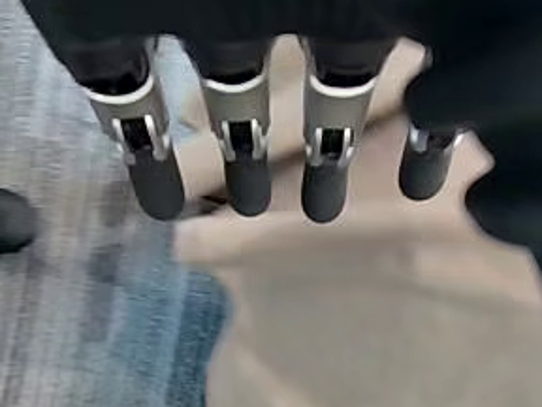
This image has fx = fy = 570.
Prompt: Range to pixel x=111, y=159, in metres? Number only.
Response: 0.57

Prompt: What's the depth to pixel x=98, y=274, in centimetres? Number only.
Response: 56

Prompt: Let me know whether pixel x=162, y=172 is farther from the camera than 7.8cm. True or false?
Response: True.

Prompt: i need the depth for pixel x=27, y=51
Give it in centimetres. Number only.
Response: 54

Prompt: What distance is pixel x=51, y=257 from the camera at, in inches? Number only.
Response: 21

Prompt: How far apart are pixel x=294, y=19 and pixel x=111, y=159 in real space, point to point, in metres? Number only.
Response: 0.51

